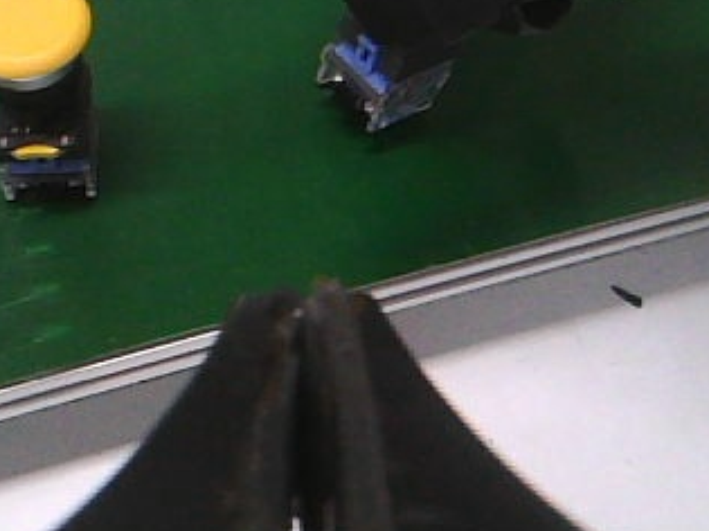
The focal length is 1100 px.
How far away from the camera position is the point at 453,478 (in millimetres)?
81

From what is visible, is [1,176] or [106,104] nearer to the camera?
[1,176]

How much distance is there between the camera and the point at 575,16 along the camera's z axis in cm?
41.7

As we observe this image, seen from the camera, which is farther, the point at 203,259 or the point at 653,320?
the point at 653,320

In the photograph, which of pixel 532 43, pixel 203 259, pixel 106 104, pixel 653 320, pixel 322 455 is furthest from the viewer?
pixel 653 320

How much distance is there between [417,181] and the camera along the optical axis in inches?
14.74

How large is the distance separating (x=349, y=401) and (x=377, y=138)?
0.966 feet

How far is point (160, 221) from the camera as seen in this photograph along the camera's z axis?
1.176ft

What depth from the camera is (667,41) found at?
415 mm

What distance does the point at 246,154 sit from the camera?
1.227ft

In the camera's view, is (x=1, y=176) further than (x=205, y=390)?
Yes

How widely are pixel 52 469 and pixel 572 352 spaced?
7.64 inches

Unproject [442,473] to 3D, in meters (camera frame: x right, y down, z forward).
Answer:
(0.006, 0.015, 0.081)

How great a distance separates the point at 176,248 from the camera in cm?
35.4

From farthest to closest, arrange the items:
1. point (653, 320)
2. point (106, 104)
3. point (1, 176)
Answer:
point (653, 320), point (106, 104), point (1, 176)

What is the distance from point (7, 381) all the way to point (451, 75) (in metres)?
0.18

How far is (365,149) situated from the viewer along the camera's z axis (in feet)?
1.24

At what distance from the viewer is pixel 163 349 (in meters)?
0.34

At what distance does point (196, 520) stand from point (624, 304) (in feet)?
1.27

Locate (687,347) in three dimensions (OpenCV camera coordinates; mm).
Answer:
(126, 30, 436)

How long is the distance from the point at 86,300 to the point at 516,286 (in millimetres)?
176

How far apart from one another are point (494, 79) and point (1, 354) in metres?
0.19

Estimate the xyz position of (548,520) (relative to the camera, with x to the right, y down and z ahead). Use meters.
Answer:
(0.013, 0.016, 0.077)
